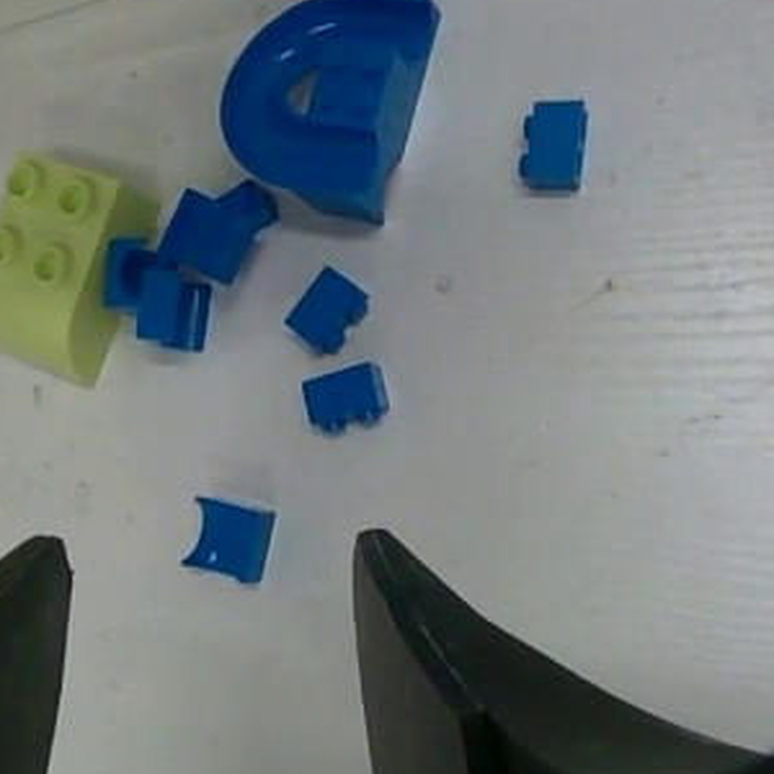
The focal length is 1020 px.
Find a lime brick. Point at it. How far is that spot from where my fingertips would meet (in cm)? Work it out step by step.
Where the fingertips would meet: pixel (209, 554), depth ≈ 14.9 cm
Lime brick: pixel (42, 313), depth ≈ 23.5 cm
Ahead = object depth - fingertip depth = 23.5 - 14.9 = 8.6 cm
Right of the fingertips ≈ -4.1 cm
Down from the fingertips ≈ -4.4 cm
Total distance = sqrt(ahead^2 + right^2 + down^2) = sqrt(8.6^2 + (-4.1)^2 + (-4.4)^2) = 10.5 cm
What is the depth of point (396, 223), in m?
0.220
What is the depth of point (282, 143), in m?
0.215
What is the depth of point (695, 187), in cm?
19.5
